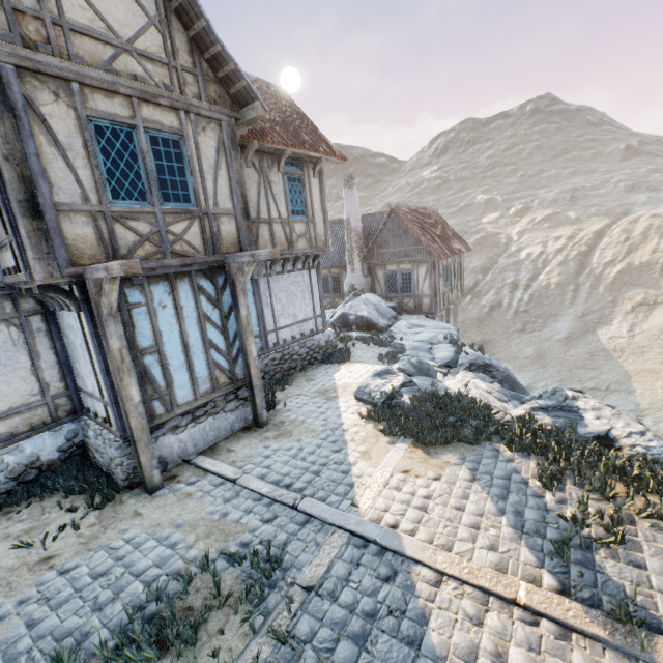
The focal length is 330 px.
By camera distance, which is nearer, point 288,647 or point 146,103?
point 288,647

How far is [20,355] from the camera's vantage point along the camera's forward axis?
6516 mm

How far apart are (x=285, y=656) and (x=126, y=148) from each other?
7511mm

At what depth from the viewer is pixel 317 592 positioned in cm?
398

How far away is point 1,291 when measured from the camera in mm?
6223

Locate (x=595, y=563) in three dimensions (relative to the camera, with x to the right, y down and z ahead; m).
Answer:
(3.15, 2.76, 3.96)

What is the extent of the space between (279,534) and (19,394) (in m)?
5.89

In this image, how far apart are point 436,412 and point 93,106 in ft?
27.3

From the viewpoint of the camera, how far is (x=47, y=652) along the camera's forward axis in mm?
3658

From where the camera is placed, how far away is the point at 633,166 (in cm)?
6881

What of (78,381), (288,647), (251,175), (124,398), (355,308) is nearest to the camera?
(288,647)

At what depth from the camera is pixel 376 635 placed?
3.47 metres

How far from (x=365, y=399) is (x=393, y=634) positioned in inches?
214

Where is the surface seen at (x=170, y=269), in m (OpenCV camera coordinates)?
(-3.13, -1.20, 6.43)

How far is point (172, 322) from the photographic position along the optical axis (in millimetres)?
6695

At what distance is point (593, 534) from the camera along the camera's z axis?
4.33m

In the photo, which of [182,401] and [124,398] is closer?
[124,398]

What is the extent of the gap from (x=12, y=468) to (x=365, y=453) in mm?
6757

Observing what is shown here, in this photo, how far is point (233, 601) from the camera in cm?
398

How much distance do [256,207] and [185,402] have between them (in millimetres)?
5579

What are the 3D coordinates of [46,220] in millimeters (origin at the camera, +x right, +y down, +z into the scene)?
(-4221, -1647, 4902)

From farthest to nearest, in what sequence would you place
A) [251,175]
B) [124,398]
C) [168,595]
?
1. [251,175]
2. [124,398]
3. [168,595]
